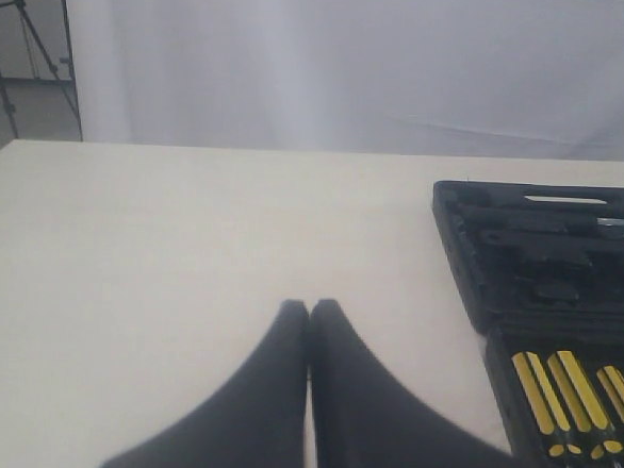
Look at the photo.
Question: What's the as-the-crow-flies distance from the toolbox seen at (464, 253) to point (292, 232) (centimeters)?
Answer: 16.1 cm

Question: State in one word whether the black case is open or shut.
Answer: Open

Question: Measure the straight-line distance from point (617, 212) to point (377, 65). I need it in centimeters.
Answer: 55.7 cm

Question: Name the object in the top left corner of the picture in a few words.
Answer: Part of a black tripod stand

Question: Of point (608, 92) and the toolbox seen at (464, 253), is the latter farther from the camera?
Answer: no

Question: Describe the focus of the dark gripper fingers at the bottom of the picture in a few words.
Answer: Blurry and out of focus

